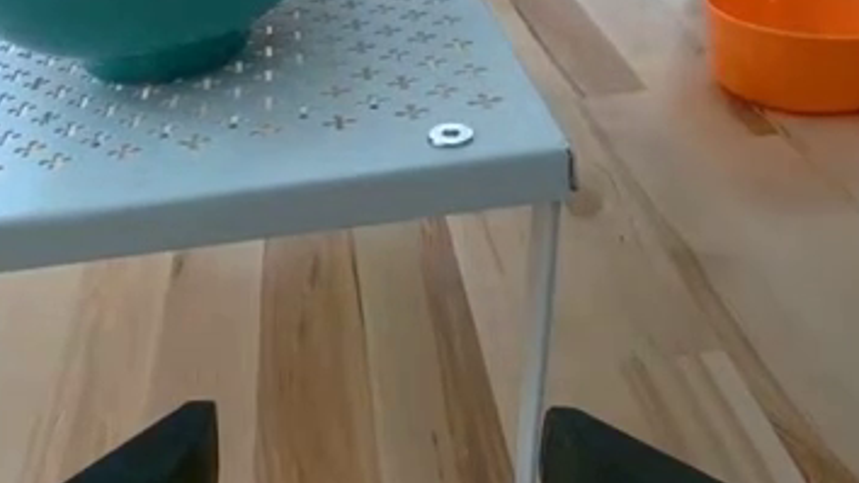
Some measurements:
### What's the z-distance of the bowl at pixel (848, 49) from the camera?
370 mm.

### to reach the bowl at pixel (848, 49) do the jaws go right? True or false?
True.

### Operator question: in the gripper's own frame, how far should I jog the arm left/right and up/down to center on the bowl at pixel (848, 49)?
Right: 238 mm, then up: 46 mm.

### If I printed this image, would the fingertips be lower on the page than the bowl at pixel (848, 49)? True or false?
True.

